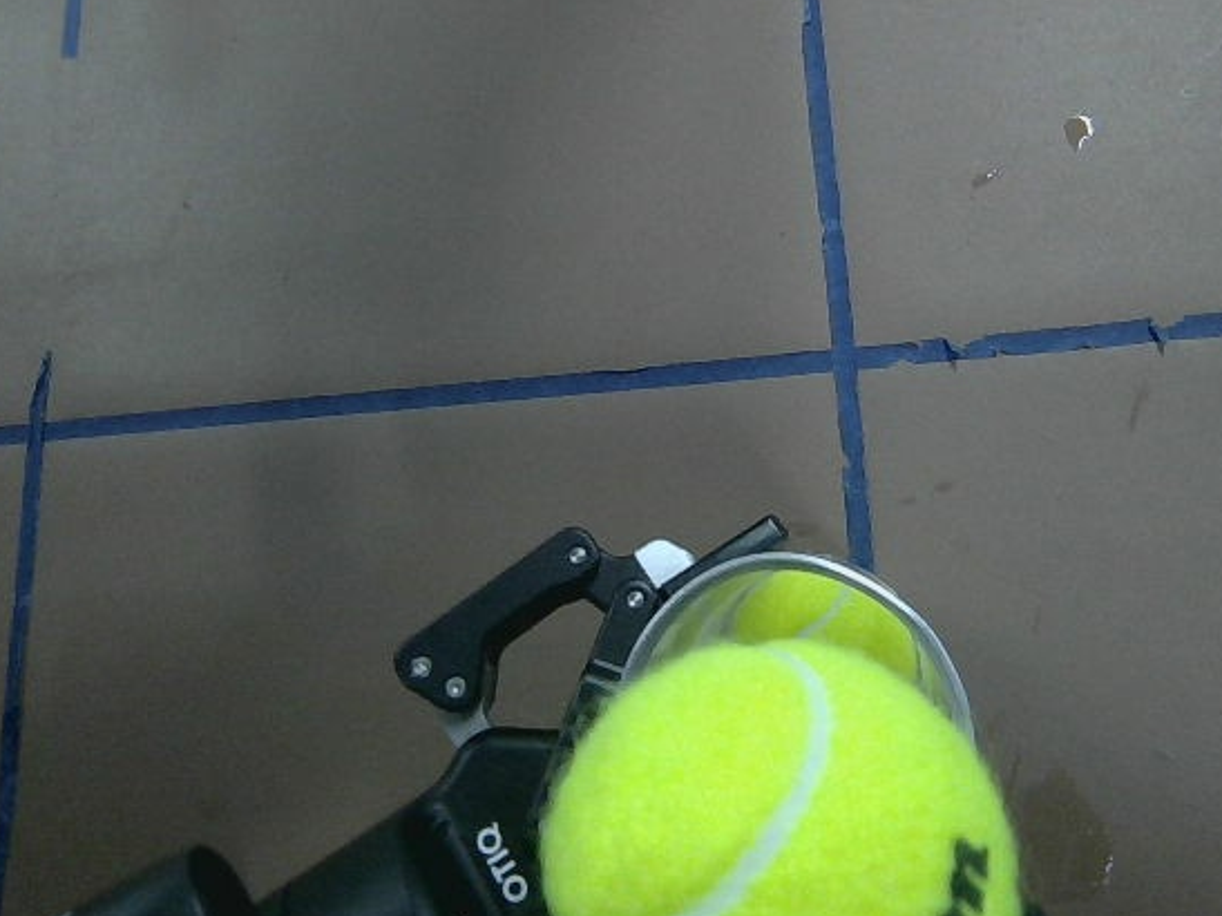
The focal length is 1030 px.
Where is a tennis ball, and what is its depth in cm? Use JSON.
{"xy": [776, 785], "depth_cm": 14.4}
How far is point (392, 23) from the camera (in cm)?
52.2
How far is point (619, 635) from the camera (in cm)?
26.8
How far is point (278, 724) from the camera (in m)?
0.460
